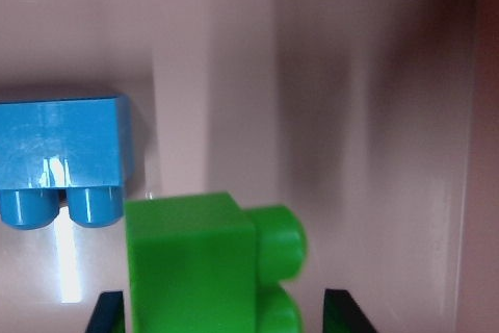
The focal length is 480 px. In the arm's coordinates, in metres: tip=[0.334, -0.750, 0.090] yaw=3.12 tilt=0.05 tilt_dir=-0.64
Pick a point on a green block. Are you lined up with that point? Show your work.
Green block: at (209, 259)
Where the gripper would land: (222, 313)
Gap right in the image: about -0.004 m
Gap up in the image: about 0.027 m
Image right, in the arm's axes = (cos(yaw), sin(yaw)) = (cos(3.12), sin(3.12)) = (-1.000, 0.022)
Image up, in the arm's axes = (-sin(yaw), cos(yaw)) = (-0.022, -1.000)
Move = gap right * image right + gap up * image up = -0.004 * (-1.000, 0.022) + 0.027 * (-0.022, -1.000) = (0.003, -0.027) m
Target = tip + move = (0.334, -0.750) + (0.003, -0.027) = (0.337, -0.777) m
Distance to move = sqrt(0.003^2 + (-0.027)^2) = 0.027 m
Lined up (within 0.02 m)? 0.027 >= 0.02, so no
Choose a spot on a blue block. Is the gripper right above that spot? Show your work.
Blue block: at (24, 152)
Where the gripper would land: (222, 313)
Gap right in the image: about -0.082 m
Gap up in the image: about 0.049 m
Image right, in the arm's axes = (cos(yaw), sin(yaw)) = (cos(3.12), sin(3.12)) = (-1.000, 0.022)
Image up, in the arm's axes = (-sin(yaw), cos(yaw)) = (-0.022, -1.000)
Move = gap right * image right + gap up * image up = -0.082 * (-1.000, 0.022) + 0.049 * (-0.022, -1.000) = (0.081, -0.051) m
Target = tip + move = (0.334, -0.750) + (0.081, -0.051) = (0.415, -0.801) m
Distance to move = sqrt(0.081^2 + (-0.051)^2) = 0.096 m
Lined up (within 0.02 m)? 0.096 >= 0.02, so no
